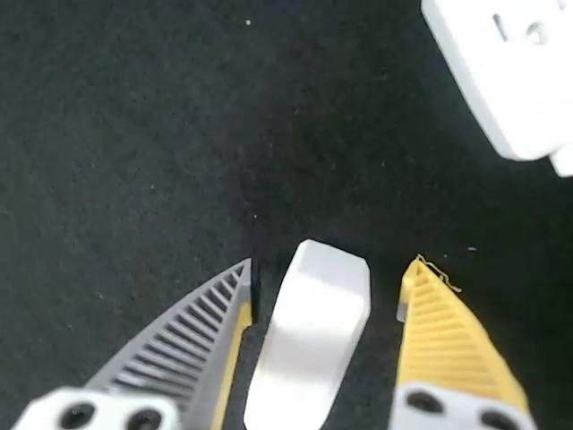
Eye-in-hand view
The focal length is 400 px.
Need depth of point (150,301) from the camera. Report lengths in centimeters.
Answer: 15.8
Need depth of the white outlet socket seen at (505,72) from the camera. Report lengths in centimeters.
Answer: 11.2
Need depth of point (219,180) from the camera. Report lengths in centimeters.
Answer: 14.5
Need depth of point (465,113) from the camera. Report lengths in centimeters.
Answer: 12.7
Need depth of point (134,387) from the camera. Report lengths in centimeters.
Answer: 8.2
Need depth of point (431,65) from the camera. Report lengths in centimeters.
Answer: 12.6
